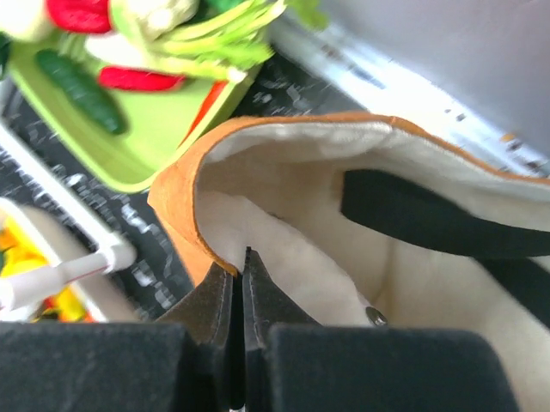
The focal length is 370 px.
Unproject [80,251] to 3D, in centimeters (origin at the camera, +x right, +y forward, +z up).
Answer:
(-27.2, 49.7, -6.4)

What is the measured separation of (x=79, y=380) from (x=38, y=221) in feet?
1.80

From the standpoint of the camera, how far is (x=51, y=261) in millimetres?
445

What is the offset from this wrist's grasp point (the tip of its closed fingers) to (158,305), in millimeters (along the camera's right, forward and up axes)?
(-144, 345, -114)

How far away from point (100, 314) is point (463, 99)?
17.99 inches

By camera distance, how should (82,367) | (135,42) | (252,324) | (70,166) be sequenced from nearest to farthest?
1. (82,367)
2. (252,324)
3. (135,42)
4. (70,166)

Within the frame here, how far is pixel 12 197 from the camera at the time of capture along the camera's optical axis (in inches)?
22.98

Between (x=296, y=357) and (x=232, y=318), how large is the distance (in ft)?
0.18

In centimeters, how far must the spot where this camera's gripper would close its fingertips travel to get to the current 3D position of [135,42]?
34.1

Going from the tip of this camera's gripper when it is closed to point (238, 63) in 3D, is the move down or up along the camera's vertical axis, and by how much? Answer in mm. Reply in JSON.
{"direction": "up", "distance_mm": 156}

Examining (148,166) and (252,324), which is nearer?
(252,324)

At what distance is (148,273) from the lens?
498mm

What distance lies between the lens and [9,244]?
52.0 centimetres

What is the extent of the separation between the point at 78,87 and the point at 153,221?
0.21 m

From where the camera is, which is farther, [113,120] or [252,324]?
[113,120]

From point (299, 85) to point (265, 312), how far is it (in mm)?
379

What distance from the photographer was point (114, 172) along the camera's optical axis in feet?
1.42

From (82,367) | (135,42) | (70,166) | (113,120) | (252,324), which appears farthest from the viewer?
(70,166)

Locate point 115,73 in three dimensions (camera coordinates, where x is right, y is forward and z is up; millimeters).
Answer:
(-210, 473, 174)

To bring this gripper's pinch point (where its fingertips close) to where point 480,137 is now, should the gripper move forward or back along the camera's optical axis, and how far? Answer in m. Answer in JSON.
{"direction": "forward", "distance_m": 0.224}

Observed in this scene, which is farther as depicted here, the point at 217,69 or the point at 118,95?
the point at 118,95

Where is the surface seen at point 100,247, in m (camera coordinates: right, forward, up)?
(-0.233, 0.478, -0.056)

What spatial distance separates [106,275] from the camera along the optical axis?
1.601 feet

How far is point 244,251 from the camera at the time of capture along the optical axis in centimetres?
13.7

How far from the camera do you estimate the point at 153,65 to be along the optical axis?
43.8 centimetres

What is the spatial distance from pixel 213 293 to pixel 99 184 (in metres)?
0.49

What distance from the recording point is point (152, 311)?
0.49 metres
